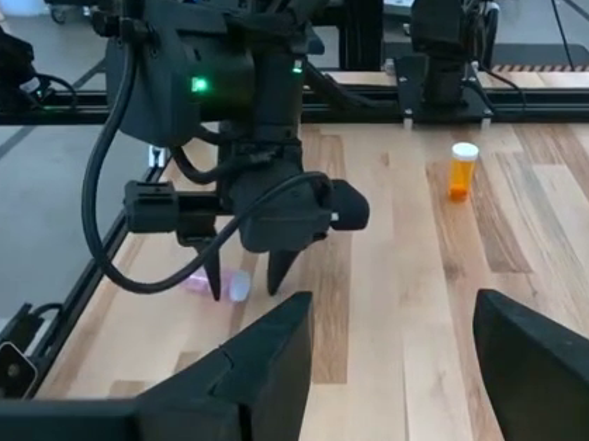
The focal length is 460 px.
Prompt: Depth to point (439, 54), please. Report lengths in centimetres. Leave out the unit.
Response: 56.0

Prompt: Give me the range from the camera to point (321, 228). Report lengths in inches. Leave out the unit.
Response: 12.2

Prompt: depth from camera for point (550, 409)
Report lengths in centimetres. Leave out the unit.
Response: 6.6

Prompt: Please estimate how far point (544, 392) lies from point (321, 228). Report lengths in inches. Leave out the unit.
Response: 9.6

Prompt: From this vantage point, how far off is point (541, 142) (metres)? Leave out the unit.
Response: 0.565

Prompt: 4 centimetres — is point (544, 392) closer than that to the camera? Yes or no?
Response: no

